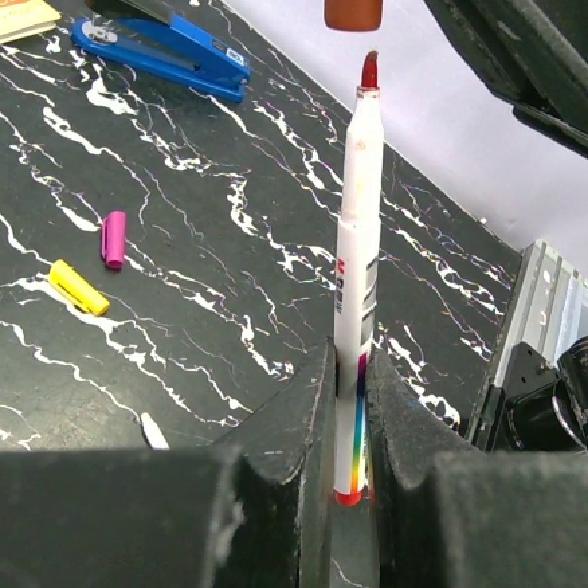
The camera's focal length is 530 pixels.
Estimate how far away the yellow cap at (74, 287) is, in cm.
32.4
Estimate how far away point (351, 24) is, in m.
0.097
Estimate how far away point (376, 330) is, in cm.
45.8
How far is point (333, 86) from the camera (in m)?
0.630
